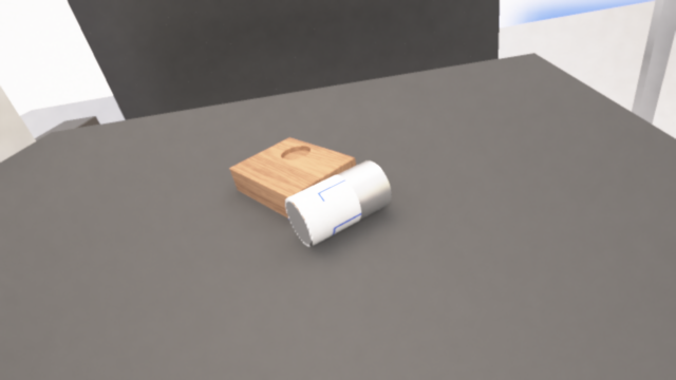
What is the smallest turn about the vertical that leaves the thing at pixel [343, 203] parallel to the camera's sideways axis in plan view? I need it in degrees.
33 degrees.
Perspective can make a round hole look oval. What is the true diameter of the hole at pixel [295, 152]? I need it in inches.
1.0 inches.
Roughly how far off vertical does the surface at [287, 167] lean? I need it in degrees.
90 degrees.
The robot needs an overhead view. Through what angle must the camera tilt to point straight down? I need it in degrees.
59 degrees.
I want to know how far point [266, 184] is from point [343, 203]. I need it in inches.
2.8 inches.
